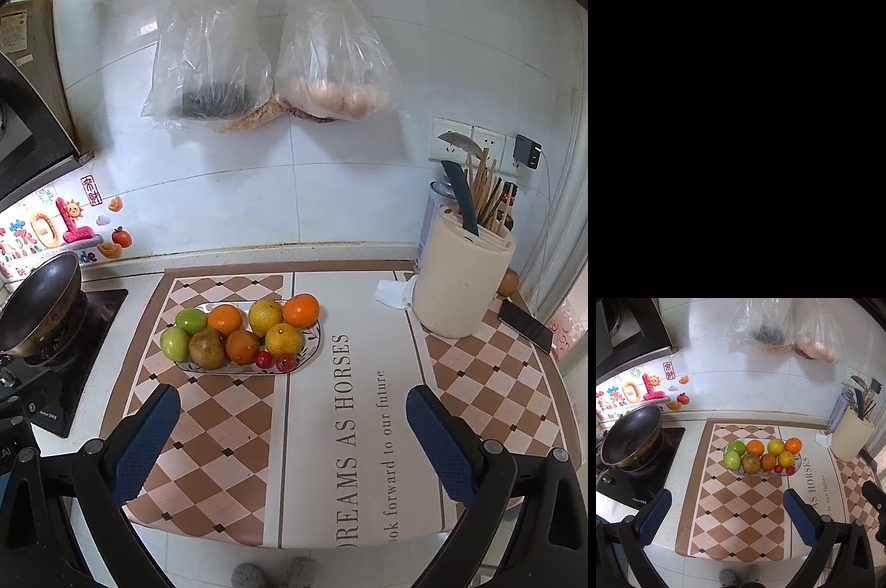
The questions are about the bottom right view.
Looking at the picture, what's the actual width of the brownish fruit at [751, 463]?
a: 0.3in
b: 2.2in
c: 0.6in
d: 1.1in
b

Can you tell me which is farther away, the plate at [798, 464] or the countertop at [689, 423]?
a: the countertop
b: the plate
a

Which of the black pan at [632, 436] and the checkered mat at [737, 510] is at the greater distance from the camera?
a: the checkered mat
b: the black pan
b

